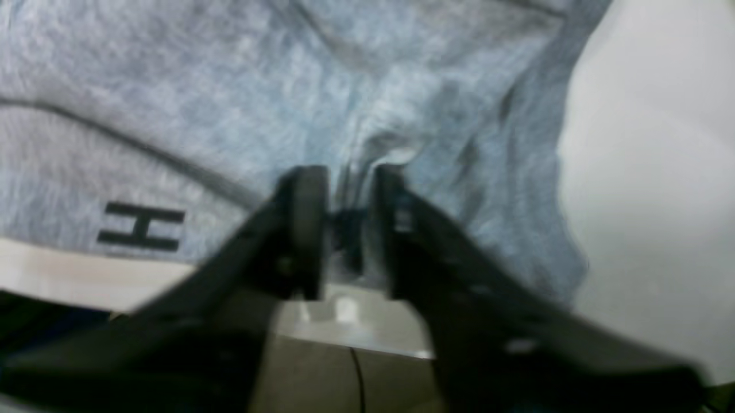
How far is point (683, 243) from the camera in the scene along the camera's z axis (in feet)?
0.562

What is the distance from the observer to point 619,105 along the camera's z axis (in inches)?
5.96

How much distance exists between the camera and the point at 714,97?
0.155 m

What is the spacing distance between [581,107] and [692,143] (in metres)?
0.066

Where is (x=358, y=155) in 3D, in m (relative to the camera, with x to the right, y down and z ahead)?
(-0.004, -0.021, 0.128)

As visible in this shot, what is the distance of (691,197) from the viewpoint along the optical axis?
166 mm

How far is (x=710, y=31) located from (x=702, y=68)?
0.017 m

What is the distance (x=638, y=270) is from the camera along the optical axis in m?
0.173

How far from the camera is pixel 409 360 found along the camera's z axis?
0.167m

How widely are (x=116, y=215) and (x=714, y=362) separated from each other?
1.132ft

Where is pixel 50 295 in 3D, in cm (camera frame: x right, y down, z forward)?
(-14.9, 4.1, 14.5)

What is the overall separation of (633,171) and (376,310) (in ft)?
0.489

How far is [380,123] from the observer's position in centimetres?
12.6

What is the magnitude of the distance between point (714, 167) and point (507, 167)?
12.4cm

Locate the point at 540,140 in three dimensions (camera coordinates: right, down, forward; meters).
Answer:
(0.077, -0.030, 0.141)

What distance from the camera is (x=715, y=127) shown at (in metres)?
0.158

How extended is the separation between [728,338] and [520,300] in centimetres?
24.4

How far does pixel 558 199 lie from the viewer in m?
0.153
